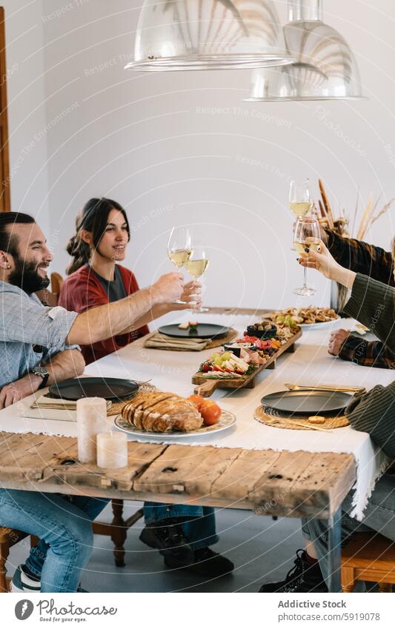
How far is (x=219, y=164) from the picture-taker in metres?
4.93

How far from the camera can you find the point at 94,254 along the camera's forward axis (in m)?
3.20

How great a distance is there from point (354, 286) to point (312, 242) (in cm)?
23

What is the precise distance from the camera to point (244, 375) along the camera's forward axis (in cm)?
223

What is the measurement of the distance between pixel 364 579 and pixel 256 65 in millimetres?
1178

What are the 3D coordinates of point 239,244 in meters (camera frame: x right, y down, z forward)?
(0.26, -0.43, 5.04)

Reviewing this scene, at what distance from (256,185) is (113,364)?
8.35 feet

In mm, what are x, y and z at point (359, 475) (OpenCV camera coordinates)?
(346, 344, 1760)

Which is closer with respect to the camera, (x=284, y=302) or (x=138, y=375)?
(x=138, y=375)

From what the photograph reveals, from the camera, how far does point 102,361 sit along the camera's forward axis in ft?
8.70

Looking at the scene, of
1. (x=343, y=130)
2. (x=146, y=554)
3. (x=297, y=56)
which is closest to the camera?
(x=297, y=56)

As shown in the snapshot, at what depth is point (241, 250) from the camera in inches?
199

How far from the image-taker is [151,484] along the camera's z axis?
1.60 metres

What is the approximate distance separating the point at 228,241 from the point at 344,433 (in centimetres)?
330

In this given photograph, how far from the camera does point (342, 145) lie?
464 cm

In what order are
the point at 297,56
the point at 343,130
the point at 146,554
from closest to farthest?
the point at 297,56 → the point at 146,554 → the point at 343,130

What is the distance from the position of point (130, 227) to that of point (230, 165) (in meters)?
0.75

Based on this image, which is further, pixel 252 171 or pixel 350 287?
pixel 252 171

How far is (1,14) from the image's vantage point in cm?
455

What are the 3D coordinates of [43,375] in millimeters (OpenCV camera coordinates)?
(-429, 171, 2287)

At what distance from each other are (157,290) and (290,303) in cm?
272

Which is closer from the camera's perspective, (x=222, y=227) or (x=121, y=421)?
(x=121, y=421)

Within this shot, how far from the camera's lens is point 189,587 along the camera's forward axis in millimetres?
2621
